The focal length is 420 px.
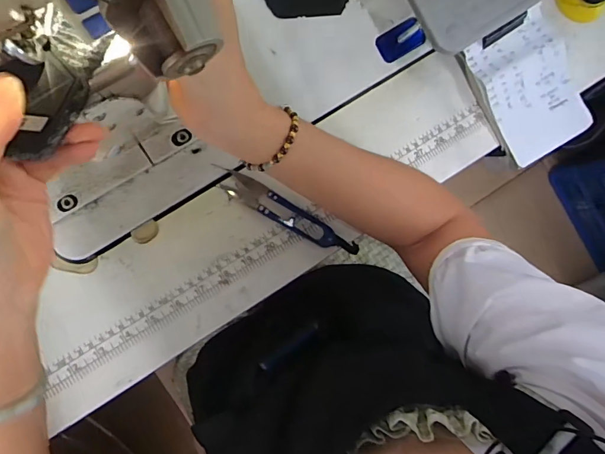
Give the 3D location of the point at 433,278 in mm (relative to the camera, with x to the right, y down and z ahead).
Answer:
(102, 40, 326)

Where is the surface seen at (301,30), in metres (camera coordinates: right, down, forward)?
(-0.001, -0.192, 0.410)

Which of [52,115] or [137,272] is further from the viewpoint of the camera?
[137,272]

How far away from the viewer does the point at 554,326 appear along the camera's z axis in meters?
0.249

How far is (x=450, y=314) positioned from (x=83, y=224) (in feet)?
1.060

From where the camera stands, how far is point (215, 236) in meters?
0.400

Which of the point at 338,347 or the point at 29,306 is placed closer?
the point at 29,306

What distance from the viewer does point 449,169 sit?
1.429ft

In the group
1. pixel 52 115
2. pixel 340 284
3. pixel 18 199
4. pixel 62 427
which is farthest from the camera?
pixel 340 284

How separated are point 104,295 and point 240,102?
24.5 centimetres

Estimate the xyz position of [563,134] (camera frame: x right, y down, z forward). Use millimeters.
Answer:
(291, -103, 468)

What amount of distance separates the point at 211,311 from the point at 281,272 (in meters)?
0.076

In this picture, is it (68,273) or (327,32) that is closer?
(68,273)

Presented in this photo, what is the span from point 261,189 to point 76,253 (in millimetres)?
178

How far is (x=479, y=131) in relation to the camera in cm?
45.0

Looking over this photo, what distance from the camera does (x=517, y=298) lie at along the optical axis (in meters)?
0.270

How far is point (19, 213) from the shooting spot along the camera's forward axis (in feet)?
0.744

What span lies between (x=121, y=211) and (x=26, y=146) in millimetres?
193

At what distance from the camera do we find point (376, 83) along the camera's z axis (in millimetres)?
424

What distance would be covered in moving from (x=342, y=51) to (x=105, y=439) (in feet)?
2.389

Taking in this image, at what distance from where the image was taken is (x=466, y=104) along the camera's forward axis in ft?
1.474

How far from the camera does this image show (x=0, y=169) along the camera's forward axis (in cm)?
21.7

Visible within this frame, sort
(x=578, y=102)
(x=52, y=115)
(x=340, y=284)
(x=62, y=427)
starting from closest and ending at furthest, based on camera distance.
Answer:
(x=52, y=115) < (x=62, y=427) < (x=578, y=102) < (x=340, y=284)
